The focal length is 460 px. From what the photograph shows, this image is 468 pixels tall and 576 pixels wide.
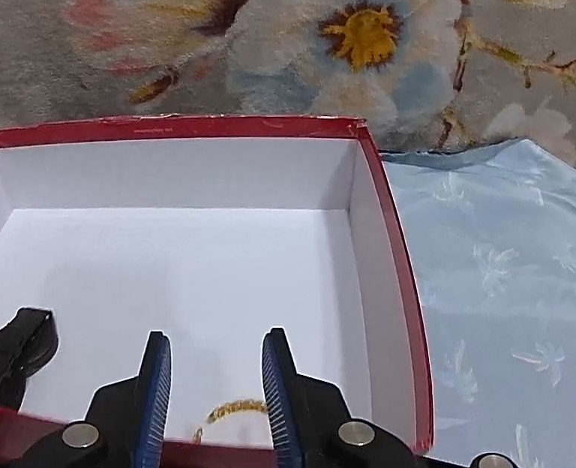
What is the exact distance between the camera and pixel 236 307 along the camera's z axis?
322mm

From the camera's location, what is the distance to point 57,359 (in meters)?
0.278

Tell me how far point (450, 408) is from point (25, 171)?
38.7 centimetres

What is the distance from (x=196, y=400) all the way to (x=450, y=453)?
0.163 meters

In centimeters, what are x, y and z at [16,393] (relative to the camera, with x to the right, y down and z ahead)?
(-16.7, 10.2, 24.3)

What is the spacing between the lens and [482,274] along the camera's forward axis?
0.361m

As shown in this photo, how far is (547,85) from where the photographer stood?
0.400 metres

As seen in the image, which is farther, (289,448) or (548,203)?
(548,203)

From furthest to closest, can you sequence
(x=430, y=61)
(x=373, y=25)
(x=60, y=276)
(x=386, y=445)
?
(x=430, y=61) → (x=373, y=25) → (x=60, y=276) → (x=386, y=445)

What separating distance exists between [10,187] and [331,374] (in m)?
0.322

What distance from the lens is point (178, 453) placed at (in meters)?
0.168

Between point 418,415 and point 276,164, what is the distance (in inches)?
9.14

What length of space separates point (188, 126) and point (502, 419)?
1.015ft

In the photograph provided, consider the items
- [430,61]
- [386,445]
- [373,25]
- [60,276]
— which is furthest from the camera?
[430,61]

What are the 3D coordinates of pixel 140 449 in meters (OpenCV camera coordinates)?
(-0.025, 0.039, 0.073)

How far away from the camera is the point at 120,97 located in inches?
16.11

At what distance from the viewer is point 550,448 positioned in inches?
9.87

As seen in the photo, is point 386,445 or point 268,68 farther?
point 268,68

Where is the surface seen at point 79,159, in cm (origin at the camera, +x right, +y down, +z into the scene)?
(-17.1, -6.2, 35.4)

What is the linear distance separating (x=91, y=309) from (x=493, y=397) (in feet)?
0.960

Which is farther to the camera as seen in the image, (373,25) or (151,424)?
(373,25)

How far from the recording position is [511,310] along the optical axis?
341 mm

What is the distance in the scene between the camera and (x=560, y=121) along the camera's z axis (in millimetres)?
430
